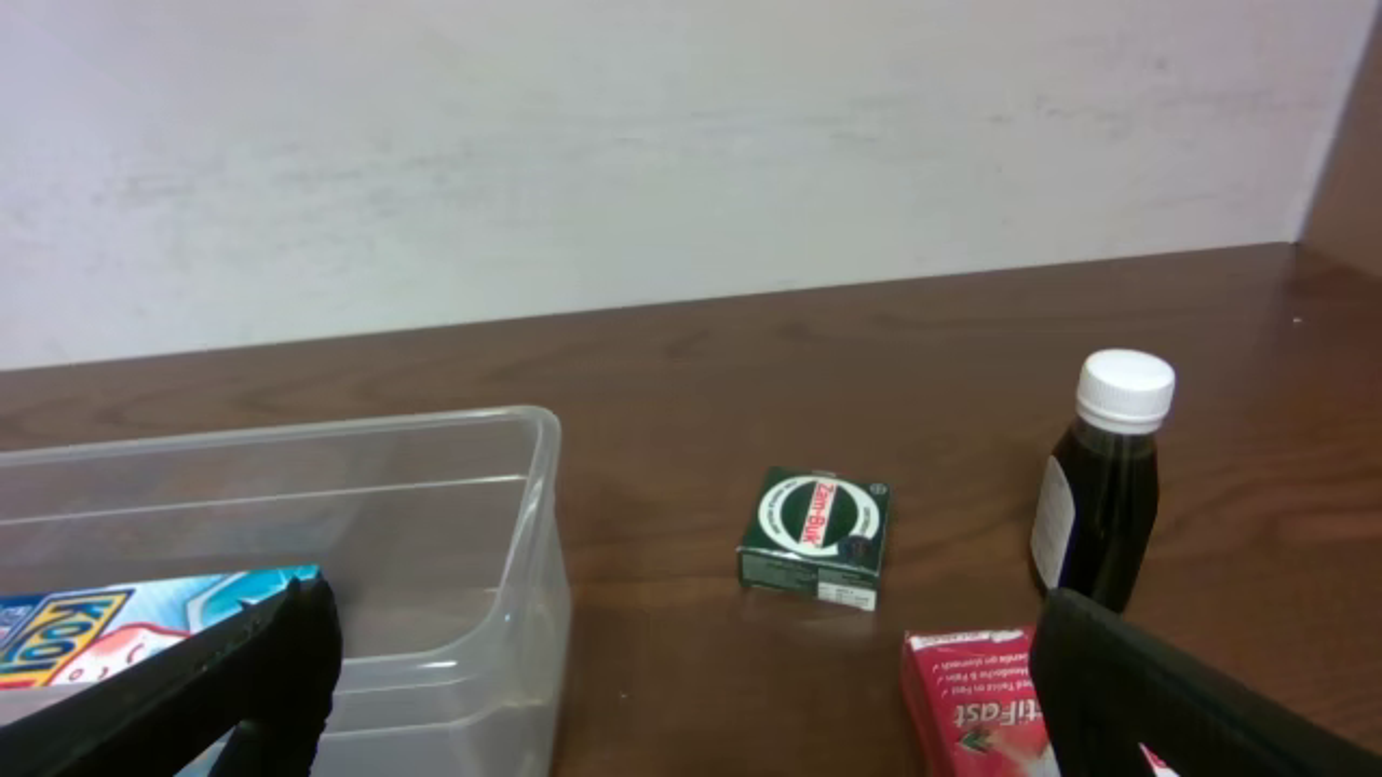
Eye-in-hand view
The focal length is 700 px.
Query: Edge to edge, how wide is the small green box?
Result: 60 mm.
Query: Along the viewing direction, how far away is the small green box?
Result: 321 mm.
